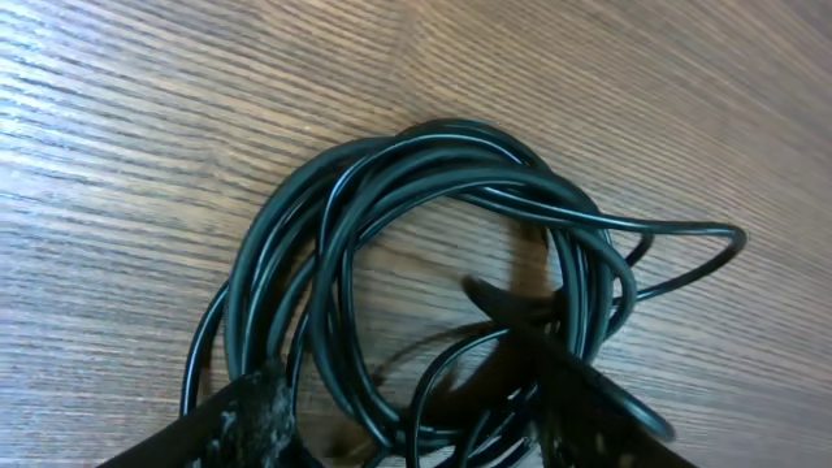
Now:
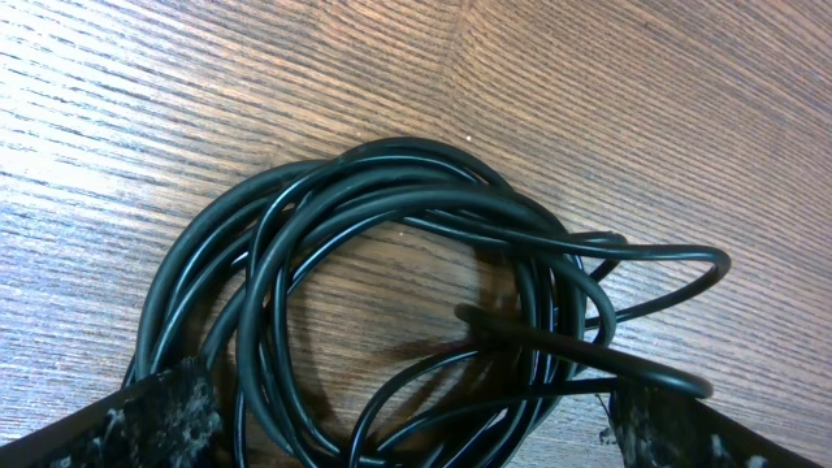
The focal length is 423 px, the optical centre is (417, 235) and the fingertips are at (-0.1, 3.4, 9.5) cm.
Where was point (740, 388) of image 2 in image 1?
[694, 368]
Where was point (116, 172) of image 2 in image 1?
[42, 172]
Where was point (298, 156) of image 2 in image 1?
[243, 152]
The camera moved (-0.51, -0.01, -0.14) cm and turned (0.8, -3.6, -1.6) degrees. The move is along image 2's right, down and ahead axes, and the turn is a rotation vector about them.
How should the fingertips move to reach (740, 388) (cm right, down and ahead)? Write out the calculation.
Match in image 1: (694, 368)
Lens distortion: small
Without the rotation = (694, 368) rotated by (-0.8, 3.6, 1.6) degrees = (731, 389)
Parallax in x = 731 − 740 = -9 px, too small to triangulate
Estimated depth ≈ 16.3 cm
Right of the camera ≈ 12.6 cm
Down from the camera ≈ 6.0 cm
Offset = (right, down, depth) − fingertips = (12.6, 6.0, 16.3) − (-0.1, 3.4, 9.5) = (12.7, 2.6, 6.8) cm
Would the fingertips close on that exact spot? no
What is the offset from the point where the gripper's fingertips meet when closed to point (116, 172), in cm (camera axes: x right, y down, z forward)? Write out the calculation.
Match in image 1: (42, 172)
Lens distortion: small
Without the rotation = (42, 172) rotated by (-0.8, 3.6, 1.6) degrees = (89, 172)
Parallax in x = 89 − 116 = -27 px
Pixels from centre = 89 − 417 = -328 px
Depth = (focal length × move right − pixels from centre × move ahead) ÷ parallax = (423 × (-0.51) − (-328) × (-0.14)) ÷ (-27) = (-215.73 − 45.92) ÷ (-27) = -261.65 ÷ (-27) = 9.7 cm
Right of the camera = (x − centre x) × depth ÷ focal length = (116 − 417) × 9.7 ÷ 423 = -6.9 cm
Down from the camera = (y − centre y) × depth ÷ focal length = (172 − 235) × 9.7 ÷ 423 = -1.4 cm
Offset = (right, down, depth) − fingertips = (-6.9, -1.4, 9.7) − (-0.1, 3.4, 9.5) = (-6.8, -4.8, 0.2) cm
Would the fingertips close on that exact spot? no
